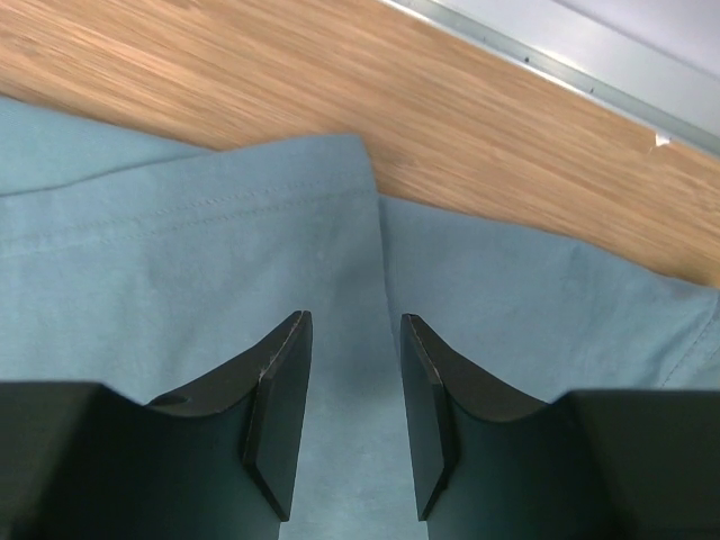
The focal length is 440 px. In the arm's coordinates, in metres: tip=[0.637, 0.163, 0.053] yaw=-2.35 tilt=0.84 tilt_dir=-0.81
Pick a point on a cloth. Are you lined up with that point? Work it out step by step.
Cloth: at (155, 253)
Spot straight below the gripper: (352, 312)
Gap right in the picture ~ -0.077 m
Gap up in the picture ~ 0.022 m
Picture right, in the arm's axes = (cos(yaw), sin(yaw)) = (cos(-2.35), sin(-2.35)) = (-0.703, -0.711)
Picture up, in the arm's axes = (-sin(yaw), cos(yaw)) = (0.711, -0.703)
Move = gap right * picture right + gap up * picture up = -0.077 * (-0.703, -0.711) + 0.022 * (0.711, -0.703) = (0.070, 0.039) m
Target = tip + move = (0.637, 0.163) + (0.070, 0.039) = (0.707, 0.202) m
Distance to move = sqrt(0.070**2 + 0.039**2) = 0.080 m
Lined up (within 0.02 m)? 0.080 >= 0.02, so no
